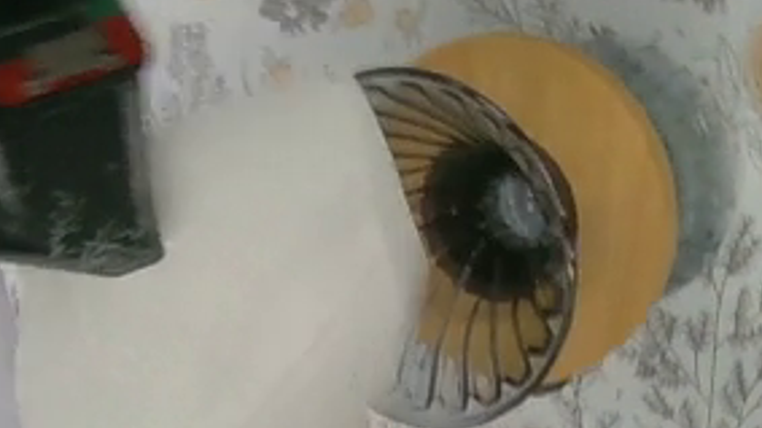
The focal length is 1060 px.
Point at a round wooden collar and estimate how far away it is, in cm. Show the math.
Position in the image: (553, 90)
Endpoints: (508, 32), (633, 330)
Span in the image = sqrt((633 - 508)**2 + (330 - 32)**2) = 323 px
Physical span ~ 10.4 cm
Distance = focal length * physical span / span in the image = 1060 * 10.4 / 323 = 34.1 cm
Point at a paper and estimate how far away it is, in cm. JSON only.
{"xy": [211, 372], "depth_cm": 22.1}
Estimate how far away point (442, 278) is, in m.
0.370
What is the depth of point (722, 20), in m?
0.401
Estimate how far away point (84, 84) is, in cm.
13.8
